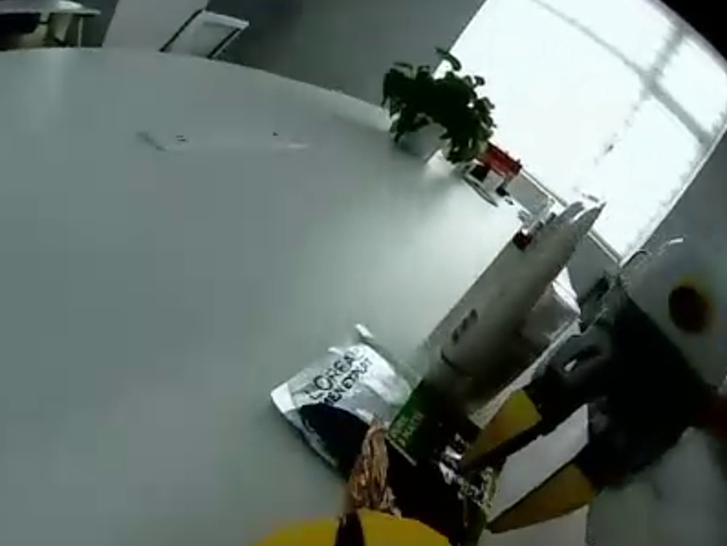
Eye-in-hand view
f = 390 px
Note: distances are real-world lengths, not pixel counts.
Straight-line distance, the spot at pixel [217, 98] to the spot at pixel [184, 83]: 88 millimetres.
Relative to the camera, the spot at pixel [200, 83] sits at a depth of 669 millimetres.
Measured from the camera, the spot at pixel [184, 83] is 623 millimetres away.
The distance of the spot at pixel [200, 83] from the spot at pixel [618, 125] is about 2484 millimetres.
Of the spot at pixel [279, 114] and the spot at pixel [79, 184], nearest the camera position is the spot at pixel [79, 184].
From the viewpoint of this photo, the spot at pixel [217, 98] is 623 millimetres away.
